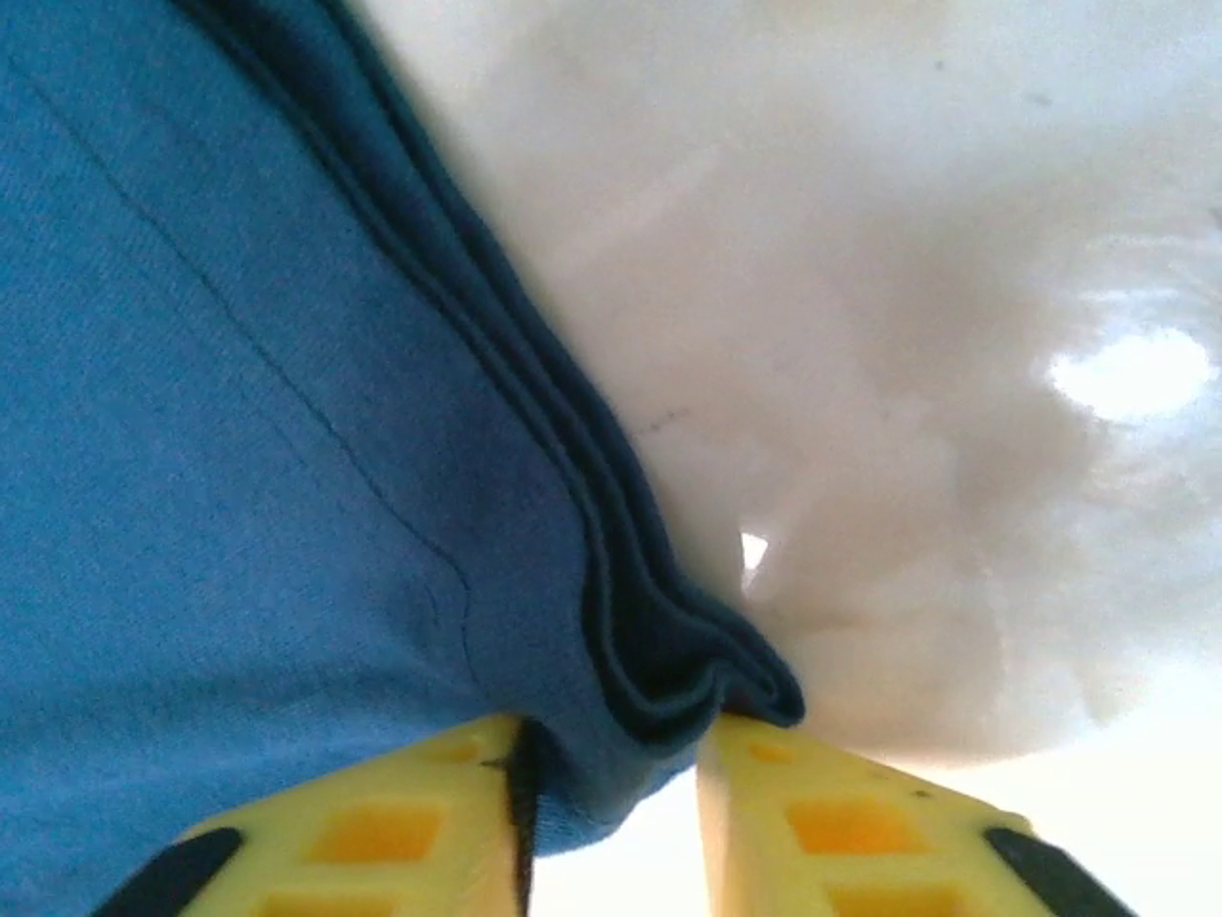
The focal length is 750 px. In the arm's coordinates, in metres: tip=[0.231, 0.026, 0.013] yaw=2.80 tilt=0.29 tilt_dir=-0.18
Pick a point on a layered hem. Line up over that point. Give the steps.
Layered hem: at (669, 650)
Going straight down, the gripper lands at: (616, 750)
Error right in the image ≈ 0.006 m
Error up in the image ≈ 0.017 m
Image right, in the arm's axes = (cos(yaw), sin(yaw)) = (cos(2.80), sin(2.80)) = (-0.942, 0.335)
Image up, in the arm's axes = (-sin(yaw), cos(yaw)) = (-0.335, -0.942)
Move = error right × image right + error up × image up = 0.006 × (-0.942, 0.335) + 0.017 × (-0.335, -0.942) = (-0.011, -0.014) m
New position = tip + move = (0.231, 0.026) + (-0.011, -0.014) = (0.220, 0.012) m
Length of the move = √((-0.011)² + (-0.014)²) = 0.018 m
Lined up to begin with (within 0.02 m)? 0.018 < 0.02, so yes
